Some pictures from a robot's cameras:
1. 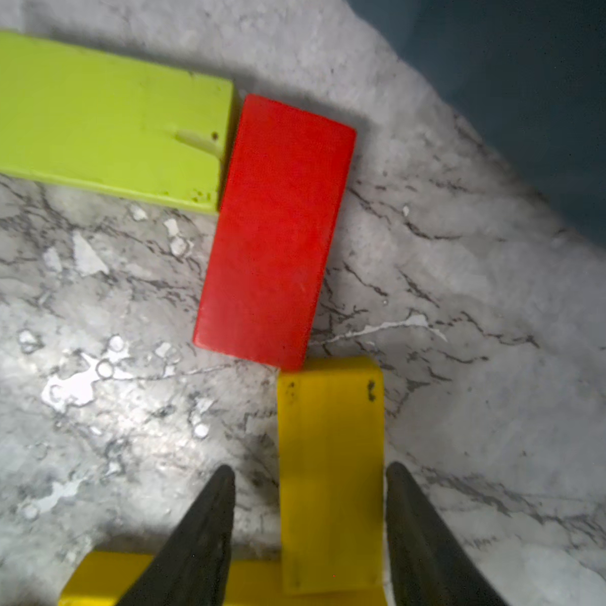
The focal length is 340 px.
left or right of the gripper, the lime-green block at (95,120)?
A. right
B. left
B
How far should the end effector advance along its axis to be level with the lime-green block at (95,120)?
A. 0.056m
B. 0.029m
B
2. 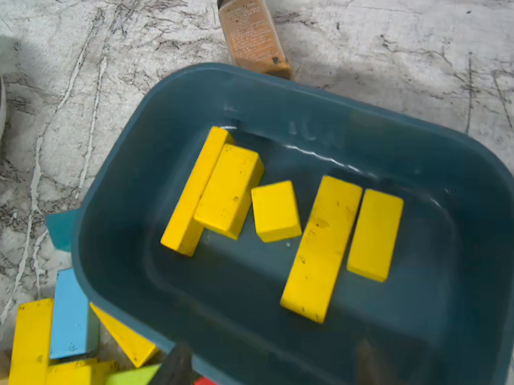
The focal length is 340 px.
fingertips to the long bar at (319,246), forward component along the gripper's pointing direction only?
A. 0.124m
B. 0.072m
A
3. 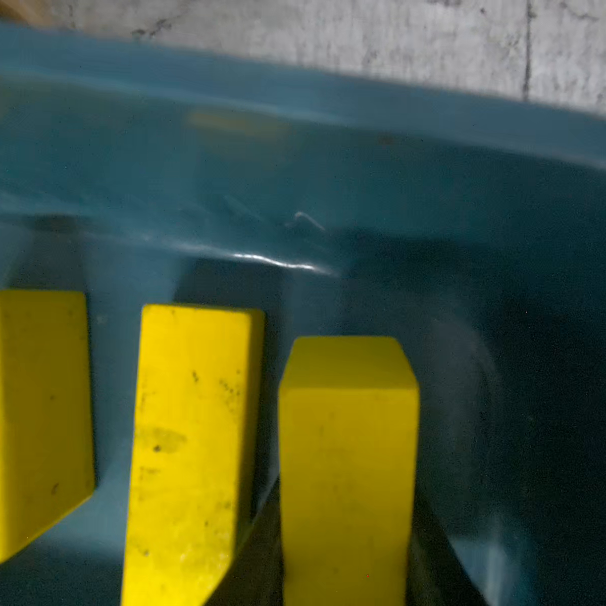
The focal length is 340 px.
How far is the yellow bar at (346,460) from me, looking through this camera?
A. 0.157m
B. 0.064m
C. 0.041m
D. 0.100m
B
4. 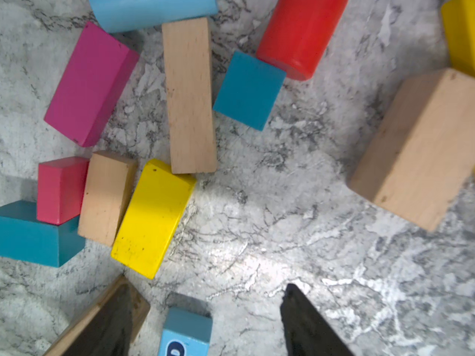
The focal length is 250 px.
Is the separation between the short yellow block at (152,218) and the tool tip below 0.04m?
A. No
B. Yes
A
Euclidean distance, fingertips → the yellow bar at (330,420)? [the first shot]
0.020m
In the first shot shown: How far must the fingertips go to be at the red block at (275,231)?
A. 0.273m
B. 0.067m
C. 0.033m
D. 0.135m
B
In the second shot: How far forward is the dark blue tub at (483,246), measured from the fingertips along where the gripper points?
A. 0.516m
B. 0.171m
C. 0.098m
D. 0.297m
C
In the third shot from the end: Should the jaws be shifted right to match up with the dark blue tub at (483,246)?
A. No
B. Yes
B
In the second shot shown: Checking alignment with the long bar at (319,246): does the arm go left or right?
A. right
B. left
A
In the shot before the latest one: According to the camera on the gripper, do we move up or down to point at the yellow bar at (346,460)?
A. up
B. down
A
